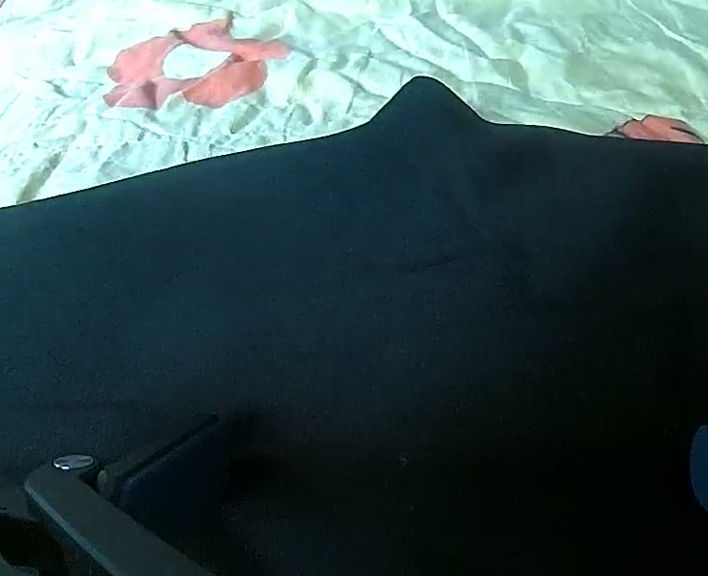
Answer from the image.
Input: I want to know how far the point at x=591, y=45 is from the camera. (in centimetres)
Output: The depth is 31.5 centimetres.
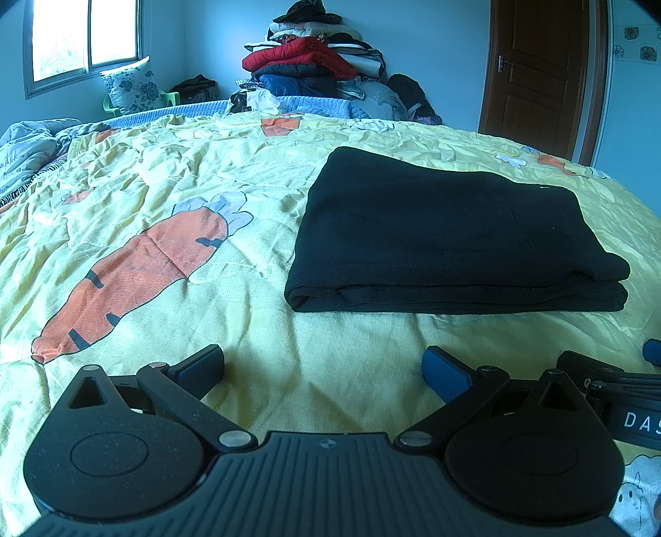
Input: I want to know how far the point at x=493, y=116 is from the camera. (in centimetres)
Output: The depth is 201.5 centimetres.
